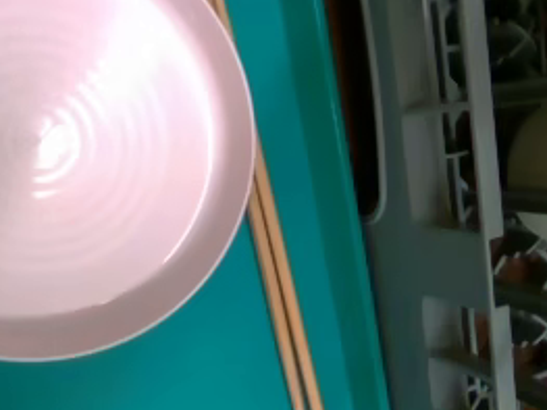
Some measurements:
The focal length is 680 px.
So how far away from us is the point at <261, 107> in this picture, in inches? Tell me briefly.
The estimated depth of the point at <261, 107> from the camera is 13.2 in.
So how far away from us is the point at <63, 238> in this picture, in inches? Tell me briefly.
The estimated depth of the point at <63, 238> from the camera is 11.9 in.
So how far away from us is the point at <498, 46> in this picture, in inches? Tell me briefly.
The estimated depth of the point at <498, 46> from the camera is 14.5 in.
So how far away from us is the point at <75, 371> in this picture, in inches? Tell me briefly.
The estimated depth of the point at <75, 371> from the camera is 12.2 in.
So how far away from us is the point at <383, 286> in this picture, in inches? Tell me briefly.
The estimated depth of the point at <383, 286> from the camera is 13.6 in.
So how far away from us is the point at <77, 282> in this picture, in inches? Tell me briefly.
The estimated depth of the point at <77, 282> from the camera is 12.0 in.
